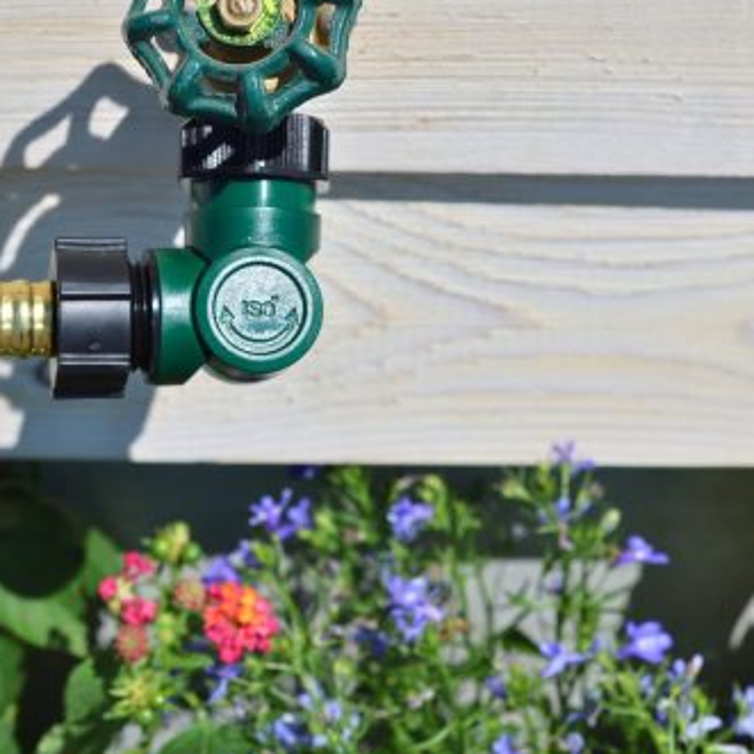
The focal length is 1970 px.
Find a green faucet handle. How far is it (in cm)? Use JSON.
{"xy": [242, 14], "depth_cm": 47.7}
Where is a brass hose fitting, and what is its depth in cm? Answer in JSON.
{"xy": [12, 320], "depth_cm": 49.1}
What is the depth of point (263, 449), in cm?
62.9
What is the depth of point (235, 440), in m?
0.627
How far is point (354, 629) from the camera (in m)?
0.657
